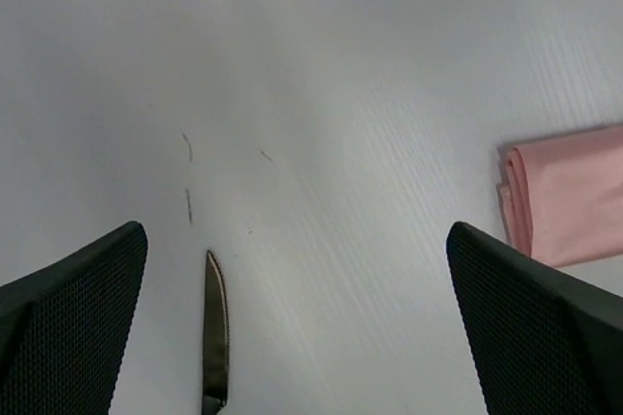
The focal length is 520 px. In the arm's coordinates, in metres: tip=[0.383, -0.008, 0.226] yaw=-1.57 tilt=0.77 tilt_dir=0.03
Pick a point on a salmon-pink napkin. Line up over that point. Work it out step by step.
Salmon-pink napkin: at (613, 190)
Spot straight below the gripper: (307, 163)
Offset right in the picture ≈ 0.208 m
Offset up in the picture ≈ -0.017 m
Picture right, in the arm's axes = (cos(yaw), sin(yaw)) = (cos(-1.57), sin(-1.57)) = (0.001, -1.000)
Picture up, in the arm's axes = (-sin(yaw), cos(yaw)) = (1.000, 0.001)
Move = offset right × picture right + offset up × picture up = 0.208 × (0.001, -1.000) + (-0.017) × (1.000, 0.001) = (-0.017, -0.208) m
Goal = tip + move = (0.383, -0.008) + (-0.017, -0.208) = (0.366, -0.216) m
Distance to move = √((-0.017)² + (-0.208)²) = 0.209 m
Lined up before moving (within 0.02 m)? 0.209 ≥ 0.02, so no
